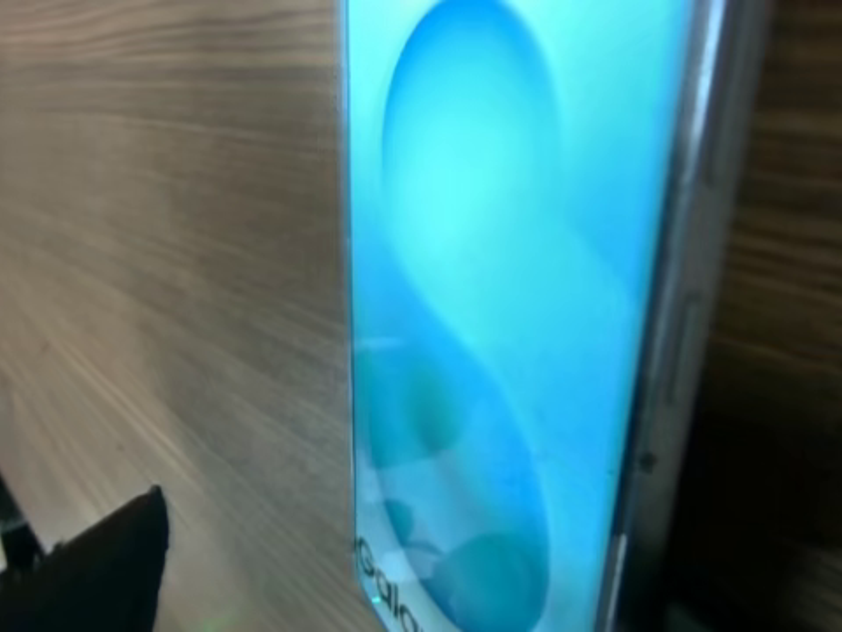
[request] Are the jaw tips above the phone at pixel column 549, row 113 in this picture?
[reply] no
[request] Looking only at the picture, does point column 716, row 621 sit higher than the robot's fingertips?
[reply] no
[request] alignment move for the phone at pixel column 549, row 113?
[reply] right 2.1 centimeters, then up 6.5 centimeters
